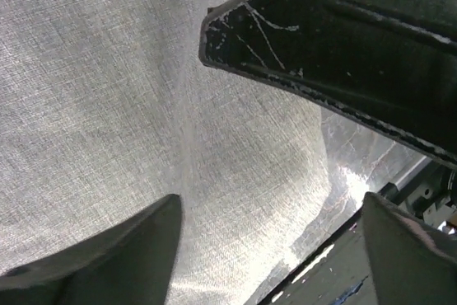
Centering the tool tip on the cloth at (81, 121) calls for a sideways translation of nine centimetres left.
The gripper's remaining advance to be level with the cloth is four centimetres.
